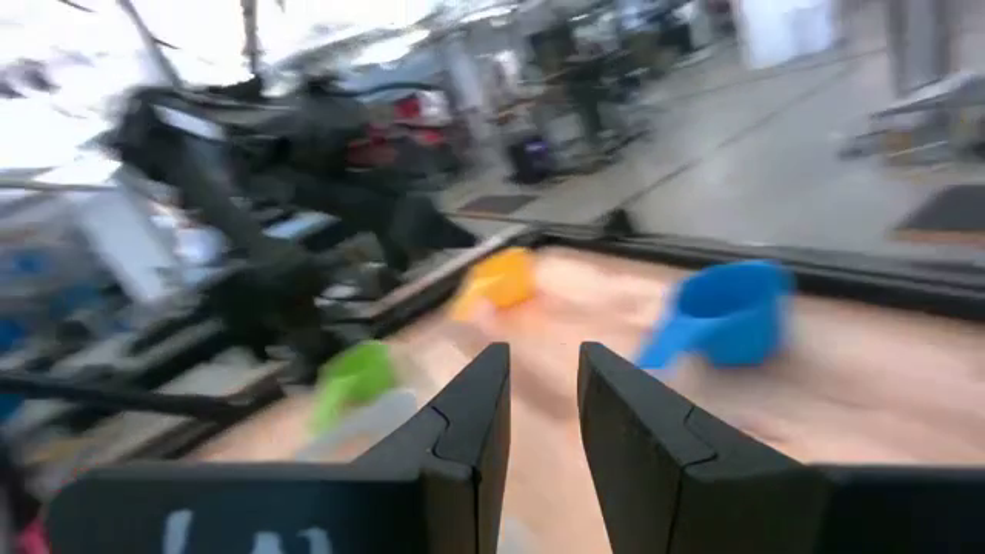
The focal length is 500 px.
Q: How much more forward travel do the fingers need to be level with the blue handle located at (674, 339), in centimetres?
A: Around 21.4 centimetres forward.
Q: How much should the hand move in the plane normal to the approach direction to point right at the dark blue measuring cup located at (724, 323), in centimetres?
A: Shift 13.9 centimetres to the right and 9.0 centimetres down.
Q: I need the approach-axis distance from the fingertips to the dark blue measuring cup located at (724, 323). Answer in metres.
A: Still 0.211 metres.
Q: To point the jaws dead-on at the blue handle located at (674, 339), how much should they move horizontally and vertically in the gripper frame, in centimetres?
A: The sideways and vertical offset from the gripper's axis to the blue handle located at (674, 339) is 10.8 centimetres to the right and 10.3 centimetres down.
